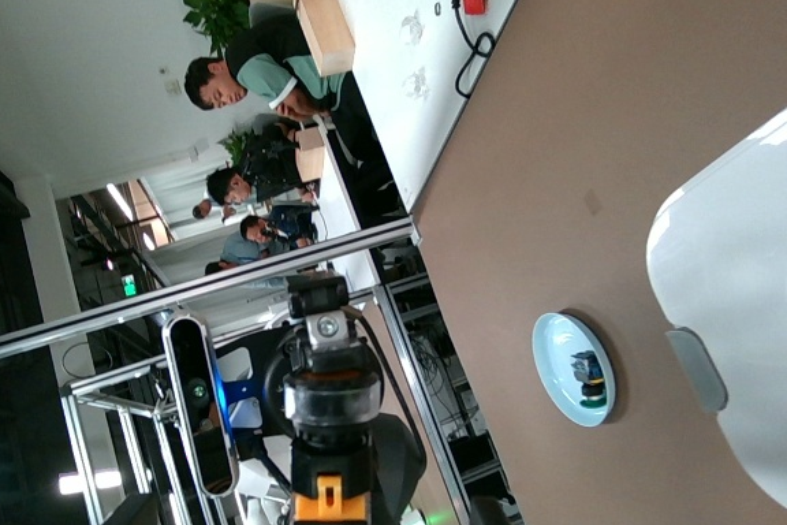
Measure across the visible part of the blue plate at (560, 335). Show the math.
Physical size ≈ 18.8 cm
Edges: (546, 313), (601, 423)
Size in the image = sqrt((601 - 546)^2 + (423 - 313)^2) = 123 px
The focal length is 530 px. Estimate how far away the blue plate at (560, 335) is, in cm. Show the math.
Depth = focal length * physical size / size in the image = 530 * 18.8 / 123 = 81.0 cm
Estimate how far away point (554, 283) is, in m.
0.837
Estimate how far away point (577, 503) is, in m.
0.979
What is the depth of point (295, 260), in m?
1.343
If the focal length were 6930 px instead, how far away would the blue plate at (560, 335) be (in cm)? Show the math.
Depth = focal length * physical size / size in the image = 6930 * 18.8 / 123 = 1059.2 cm
